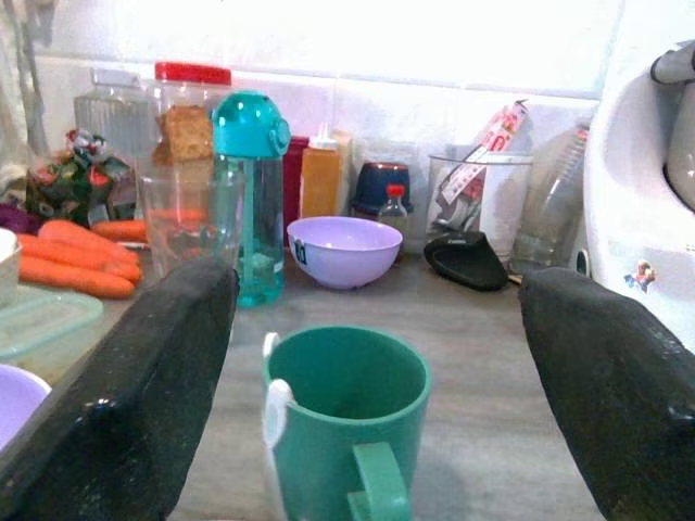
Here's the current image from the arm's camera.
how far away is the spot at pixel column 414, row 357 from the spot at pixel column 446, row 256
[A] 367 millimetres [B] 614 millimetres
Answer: [A]
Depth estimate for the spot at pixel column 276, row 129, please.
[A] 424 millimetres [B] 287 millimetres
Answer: [A]
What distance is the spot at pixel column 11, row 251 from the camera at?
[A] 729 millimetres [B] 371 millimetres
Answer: [B]
